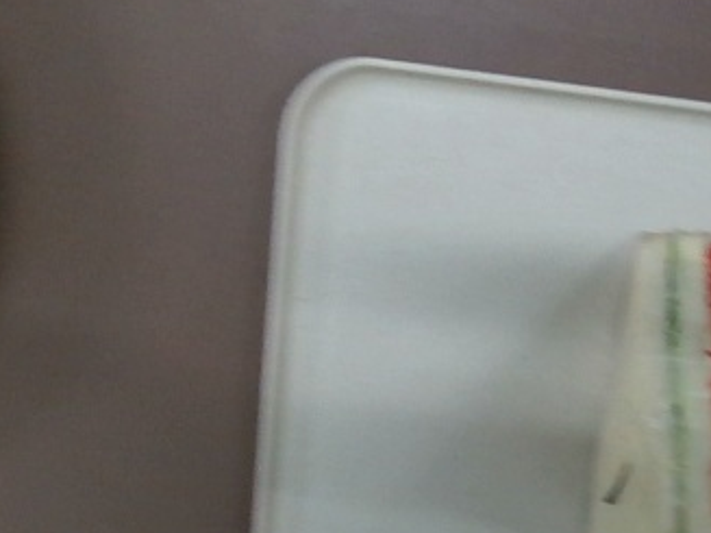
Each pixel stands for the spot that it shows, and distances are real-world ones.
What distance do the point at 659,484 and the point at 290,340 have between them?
0.537ft

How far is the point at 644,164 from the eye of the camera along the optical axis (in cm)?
32.4

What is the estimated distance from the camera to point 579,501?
0.36 meters

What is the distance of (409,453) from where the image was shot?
36.7cm

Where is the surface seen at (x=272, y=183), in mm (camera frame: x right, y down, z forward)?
(-33, -34, 357)

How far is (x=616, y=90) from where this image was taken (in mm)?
321

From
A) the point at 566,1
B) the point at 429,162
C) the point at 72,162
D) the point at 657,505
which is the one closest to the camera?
the point at 657,505

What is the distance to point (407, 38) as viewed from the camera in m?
0.34

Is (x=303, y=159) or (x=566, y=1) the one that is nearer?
(x=566, y=1)

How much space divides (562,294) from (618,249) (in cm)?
3.0

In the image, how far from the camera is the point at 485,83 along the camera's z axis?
33.1cm

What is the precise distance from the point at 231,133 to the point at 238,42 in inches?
1.43

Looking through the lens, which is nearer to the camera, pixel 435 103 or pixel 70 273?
pixel 435 103

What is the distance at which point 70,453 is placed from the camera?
15.78 inches

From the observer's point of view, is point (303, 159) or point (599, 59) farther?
point (303, 159)

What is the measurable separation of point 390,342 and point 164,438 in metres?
0.11

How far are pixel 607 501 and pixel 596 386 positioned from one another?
0.163 feet

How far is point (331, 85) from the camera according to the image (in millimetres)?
343

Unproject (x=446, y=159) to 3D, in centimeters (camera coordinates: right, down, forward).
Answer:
(3.7, -4.3, 34.0)

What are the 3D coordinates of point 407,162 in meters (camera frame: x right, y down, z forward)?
(0.022, -0.042, 0.343)

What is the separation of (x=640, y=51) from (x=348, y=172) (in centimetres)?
12.5

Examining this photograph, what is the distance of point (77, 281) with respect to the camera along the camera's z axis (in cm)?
38.3

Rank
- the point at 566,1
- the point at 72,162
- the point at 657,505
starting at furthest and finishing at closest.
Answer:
the point at 72,162
the point at 566,1
the point at 657,505
